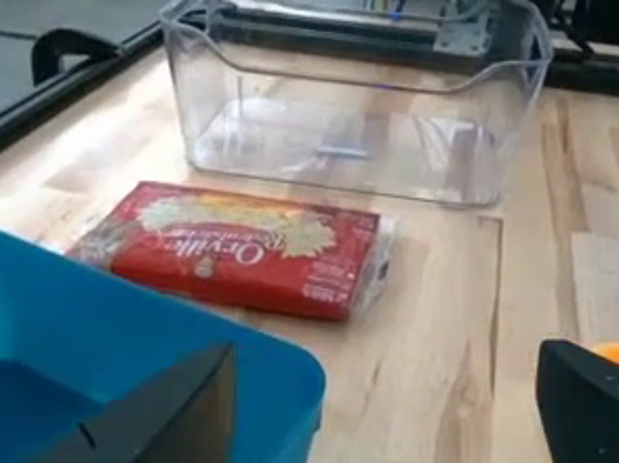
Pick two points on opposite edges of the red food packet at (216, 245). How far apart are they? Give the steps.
True size: about 16.4 cm
Edges: (95, 228), (385, 271)
Size in the image = sqrt((385 - 95)^2 + (271 - 228)^2) = 293 px
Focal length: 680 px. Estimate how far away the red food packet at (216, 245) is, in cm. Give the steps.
Distance from the camera = focal length * true size / size in the image = 680 * 16.4 / 293 = 38.1 cm
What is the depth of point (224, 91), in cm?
43.2
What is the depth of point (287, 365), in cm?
24.2
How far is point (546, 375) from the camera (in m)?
0.10
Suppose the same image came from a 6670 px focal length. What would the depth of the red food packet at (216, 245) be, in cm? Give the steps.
Distance from the camera = focal length * true size / size in the image = 6670 * 16.4 / 293 = 373.3 cm
